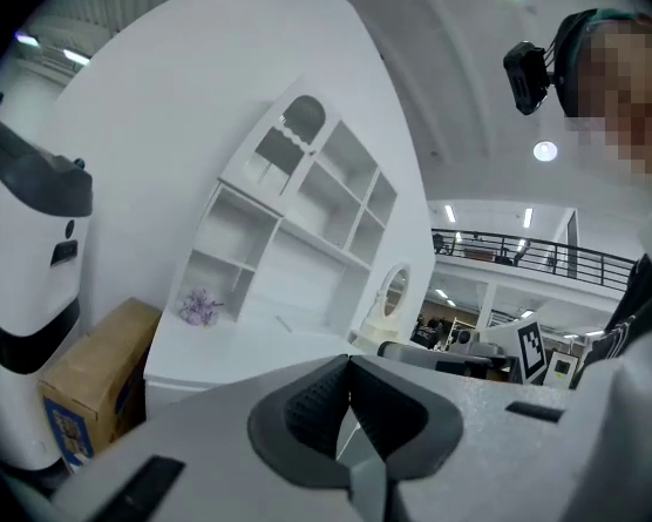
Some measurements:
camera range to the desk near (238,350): 0.52 meters
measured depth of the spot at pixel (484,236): 3.70 meters
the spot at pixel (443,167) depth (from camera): 4.38 meters
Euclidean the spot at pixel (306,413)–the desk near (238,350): 0.57 meters
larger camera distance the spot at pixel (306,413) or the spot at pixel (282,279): the spot at pixel (282,279)
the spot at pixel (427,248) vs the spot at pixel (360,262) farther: the spot at pixel (427,248)
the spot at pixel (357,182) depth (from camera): 1.15 meters
